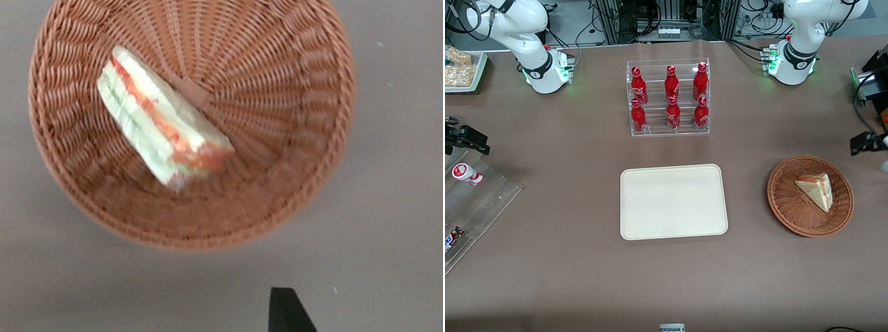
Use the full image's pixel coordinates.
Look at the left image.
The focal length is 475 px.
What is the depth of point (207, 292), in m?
0.539
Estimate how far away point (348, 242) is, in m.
0.518
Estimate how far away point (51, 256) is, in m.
0.530
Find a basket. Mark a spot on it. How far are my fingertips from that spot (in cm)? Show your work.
Where the fingertips would meet: pixel (134, 294), depth ≈ 16.3 cm
Basket: pixel (300, 3), depth ≈ 41.0 cm
Ahead = object depth − fingertip depth = 41.0 − 16.3 = 24.7 cm
Right of the fingertips ≈ 12.6 cm
Down from the fingertips ≈ -17.4 cm
Distance = √(ahead² + right² + down²) = √(24.7² + 12.6² + (-17.4)²) = 32.7 cm
